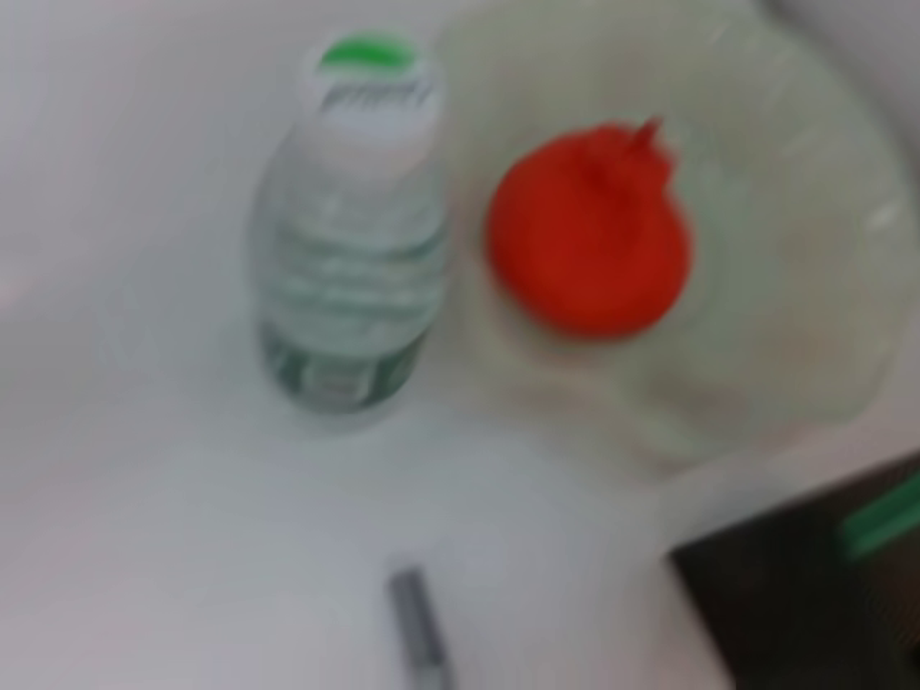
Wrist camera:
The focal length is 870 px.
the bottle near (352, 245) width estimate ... 5.5 centimetres
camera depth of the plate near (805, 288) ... 38.0 centimetres
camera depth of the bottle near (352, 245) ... 22.2 centimetres
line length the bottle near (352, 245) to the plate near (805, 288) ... 23.6 centimetres
